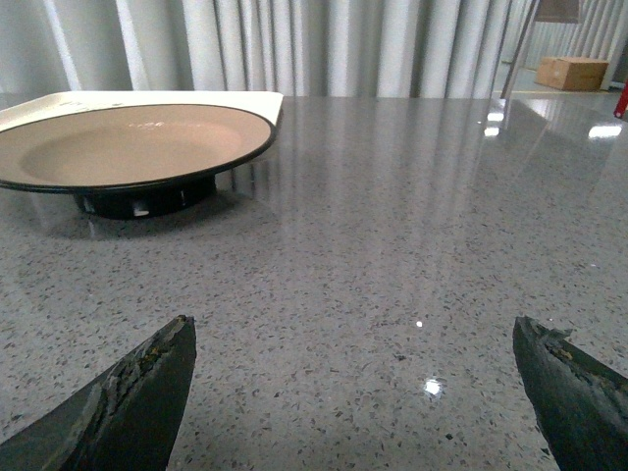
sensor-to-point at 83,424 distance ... 6.3 centimeters
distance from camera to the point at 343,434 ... 14.5 centimeters
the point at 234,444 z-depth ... 14.1 centimeters
